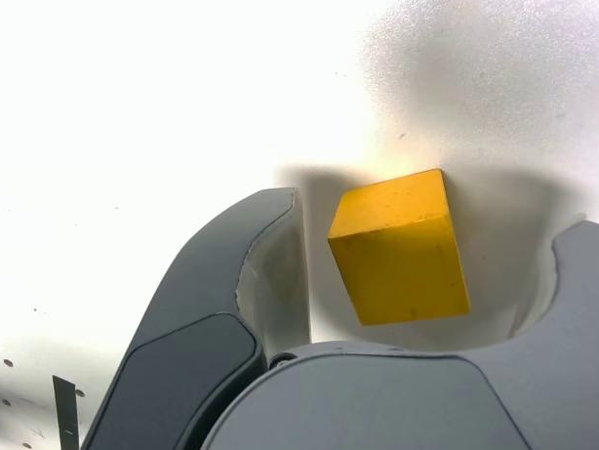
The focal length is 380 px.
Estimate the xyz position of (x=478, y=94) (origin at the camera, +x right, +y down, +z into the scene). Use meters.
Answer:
(0.063, -0.046, 0.134)

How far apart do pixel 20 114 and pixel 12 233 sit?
8.3 cm

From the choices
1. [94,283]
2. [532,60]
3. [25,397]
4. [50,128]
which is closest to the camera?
[532,60]

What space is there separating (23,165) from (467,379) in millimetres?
229

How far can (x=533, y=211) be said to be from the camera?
0.15 meters

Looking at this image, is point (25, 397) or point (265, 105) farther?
point (25, 397)

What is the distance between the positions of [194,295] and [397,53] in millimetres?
108

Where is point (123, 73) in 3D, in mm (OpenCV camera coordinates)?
(-75, -64, 161)

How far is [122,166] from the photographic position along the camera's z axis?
184 millimetres

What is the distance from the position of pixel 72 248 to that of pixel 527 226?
23.5cm

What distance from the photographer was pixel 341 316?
0.649 feet

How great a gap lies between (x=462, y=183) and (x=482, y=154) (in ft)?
0.04

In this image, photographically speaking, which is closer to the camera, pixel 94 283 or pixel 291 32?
pixel 291 32

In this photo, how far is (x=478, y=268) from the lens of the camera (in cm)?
16.6

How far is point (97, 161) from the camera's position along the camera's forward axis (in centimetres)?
18.6

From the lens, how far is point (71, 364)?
284 mm

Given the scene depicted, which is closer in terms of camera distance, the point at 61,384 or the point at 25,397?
the point at 61,384

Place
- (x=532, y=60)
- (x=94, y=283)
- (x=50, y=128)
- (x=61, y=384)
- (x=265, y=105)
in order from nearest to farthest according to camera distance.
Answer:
(x=532, y=60), (x=265, y=105), (x=50, y=128), (x=94, y=283), (x=61, y=384)

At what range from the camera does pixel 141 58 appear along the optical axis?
0.511 ft

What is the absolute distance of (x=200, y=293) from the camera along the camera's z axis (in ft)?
0.27

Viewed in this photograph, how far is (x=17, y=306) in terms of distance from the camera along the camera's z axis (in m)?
0.26

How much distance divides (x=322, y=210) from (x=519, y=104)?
0.277 ft

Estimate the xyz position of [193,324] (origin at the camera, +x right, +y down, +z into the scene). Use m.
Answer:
(-0.021, 0.020, 0.074)
